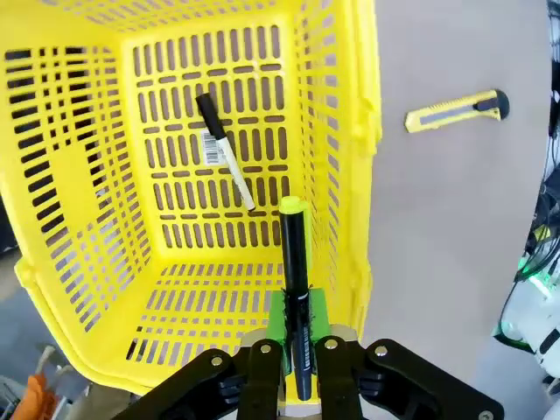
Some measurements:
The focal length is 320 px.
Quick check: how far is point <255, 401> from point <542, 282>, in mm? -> 738 millimeters
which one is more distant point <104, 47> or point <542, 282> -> point <542, 282>
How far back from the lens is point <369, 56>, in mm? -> 128 millimeters
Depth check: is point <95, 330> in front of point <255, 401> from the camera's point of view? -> no
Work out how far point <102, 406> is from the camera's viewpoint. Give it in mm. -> 1205 millimeters
